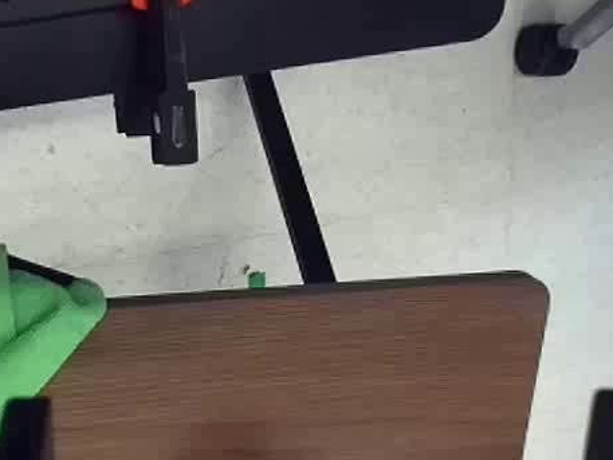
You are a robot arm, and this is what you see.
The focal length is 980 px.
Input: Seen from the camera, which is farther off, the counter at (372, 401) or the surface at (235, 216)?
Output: surface at (235, 216)
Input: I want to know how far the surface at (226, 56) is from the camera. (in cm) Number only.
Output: 49.1
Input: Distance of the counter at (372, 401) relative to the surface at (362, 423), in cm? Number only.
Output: 1.4
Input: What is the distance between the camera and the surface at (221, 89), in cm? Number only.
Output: 124.7
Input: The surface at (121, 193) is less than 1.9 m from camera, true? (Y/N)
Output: Y
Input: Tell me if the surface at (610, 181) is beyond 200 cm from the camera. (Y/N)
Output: N
